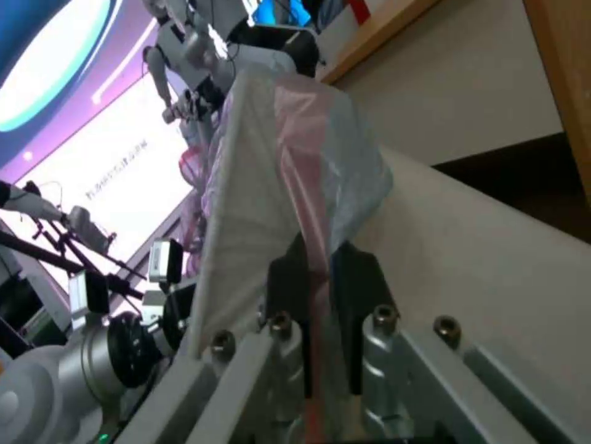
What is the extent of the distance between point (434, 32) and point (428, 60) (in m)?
0.03

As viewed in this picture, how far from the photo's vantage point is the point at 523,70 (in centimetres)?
31.6

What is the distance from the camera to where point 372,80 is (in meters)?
0.43

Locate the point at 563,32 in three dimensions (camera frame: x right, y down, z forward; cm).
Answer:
(26.8, -14.2, 29.8)

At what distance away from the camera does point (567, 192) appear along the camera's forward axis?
51.2 centimetres

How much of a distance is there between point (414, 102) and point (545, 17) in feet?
0.49

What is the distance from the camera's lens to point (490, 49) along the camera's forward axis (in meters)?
0.32

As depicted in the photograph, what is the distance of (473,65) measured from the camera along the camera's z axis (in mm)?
342

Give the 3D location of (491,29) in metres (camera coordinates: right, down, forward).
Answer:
(0.206, -0.152, 0.312)

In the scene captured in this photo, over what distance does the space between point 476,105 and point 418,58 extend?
0.08m

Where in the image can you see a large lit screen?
[116,167]

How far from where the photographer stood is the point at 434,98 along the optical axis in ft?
1.29

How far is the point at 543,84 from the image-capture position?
1.027ft

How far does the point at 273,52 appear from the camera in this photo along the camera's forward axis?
5.080 ft
